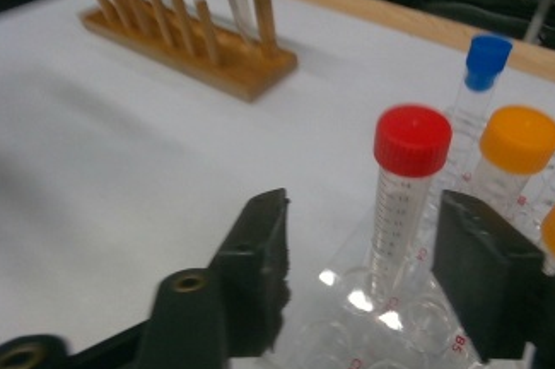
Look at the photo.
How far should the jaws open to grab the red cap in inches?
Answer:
0.8 inches
